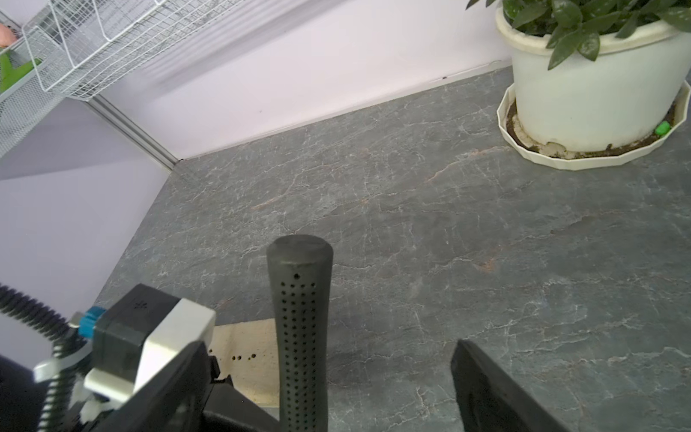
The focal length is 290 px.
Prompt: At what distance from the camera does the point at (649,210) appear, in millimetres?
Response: 285

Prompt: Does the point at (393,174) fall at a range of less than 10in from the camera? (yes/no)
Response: no

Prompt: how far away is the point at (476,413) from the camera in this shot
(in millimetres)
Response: 89

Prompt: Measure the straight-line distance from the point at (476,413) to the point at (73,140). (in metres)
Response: 0.931

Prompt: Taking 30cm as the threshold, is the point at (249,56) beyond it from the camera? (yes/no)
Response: yes

